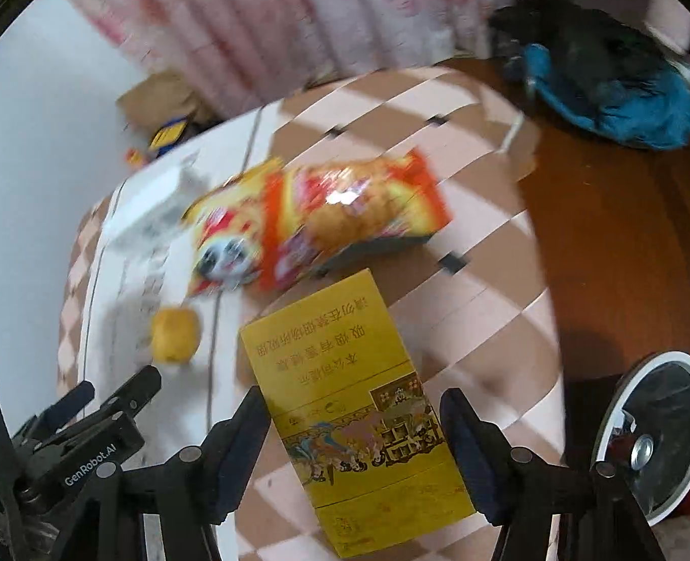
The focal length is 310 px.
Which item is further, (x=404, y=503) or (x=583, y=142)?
(x=583, y=142)

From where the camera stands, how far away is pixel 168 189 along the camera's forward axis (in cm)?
22.8

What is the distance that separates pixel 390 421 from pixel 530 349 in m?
0.111

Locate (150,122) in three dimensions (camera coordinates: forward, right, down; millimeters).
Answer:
(809, -661, -556)

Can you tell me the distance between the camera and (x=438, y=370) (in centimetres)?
17.0

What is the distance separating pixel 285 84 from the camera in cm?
79.8

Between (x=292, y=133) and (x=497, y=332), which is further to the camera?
(x=292, y=133)

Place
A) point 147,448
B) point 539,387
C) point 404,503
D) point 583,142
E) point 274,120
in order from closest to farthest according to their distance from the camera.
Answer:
point 404,503
point 539,387
point 147,448
point 274,120
point 583,142

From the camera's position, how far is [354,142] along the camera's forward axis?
0.237 meters

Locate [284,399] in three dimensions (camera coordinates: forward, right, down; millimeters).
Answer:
(108, -23, 44)

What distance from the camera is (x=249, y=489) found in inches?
7.13

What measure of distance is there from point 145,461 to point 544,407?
334 millimetres

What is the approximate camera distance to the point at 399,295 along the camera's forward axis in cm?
19.0

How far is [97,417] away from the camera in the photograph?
113 mm

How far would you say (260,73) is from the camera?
703 mm

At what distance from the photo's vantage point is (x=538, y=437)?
14.0 cm

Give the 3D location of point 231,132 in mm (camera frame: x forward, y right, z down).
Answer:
(292, -121, -161)

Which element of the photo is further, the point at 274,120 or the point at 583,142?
the point at 583,142

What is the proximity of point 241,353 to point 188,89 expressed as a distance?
0.946m

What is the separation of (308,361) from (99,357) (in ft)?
1.056

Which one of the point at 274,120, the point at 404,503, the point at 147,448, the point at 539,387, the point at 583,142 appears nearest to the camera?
the point at 404,503

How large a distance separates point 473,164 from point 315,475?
0.708 ft

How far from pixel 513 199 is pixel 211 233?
8.12 inches
